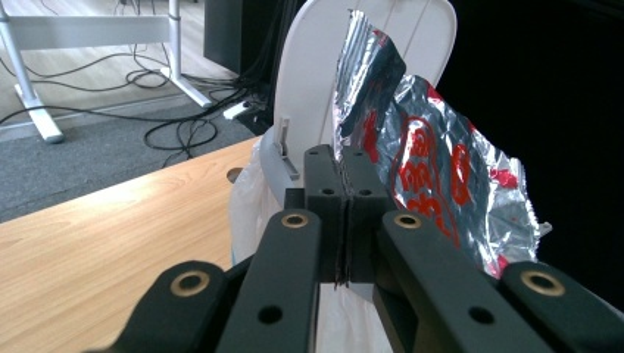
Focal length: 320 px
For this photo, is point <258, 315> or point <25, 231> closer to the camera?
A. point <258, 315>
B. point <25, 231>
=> A
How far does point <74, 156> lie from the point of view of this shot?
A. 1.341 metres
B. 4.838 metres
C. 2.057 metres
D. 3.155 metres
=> A
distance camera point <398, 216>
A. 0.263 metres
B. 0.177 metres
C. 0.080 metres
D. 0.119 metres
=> C
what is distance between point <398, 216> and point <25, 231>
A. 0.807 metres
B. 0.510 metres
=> B
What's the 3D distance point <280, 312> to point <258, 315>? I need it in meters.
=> 0.004 metres.
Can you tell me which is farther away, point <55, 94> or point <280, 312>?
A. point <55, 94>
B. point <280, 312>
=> A
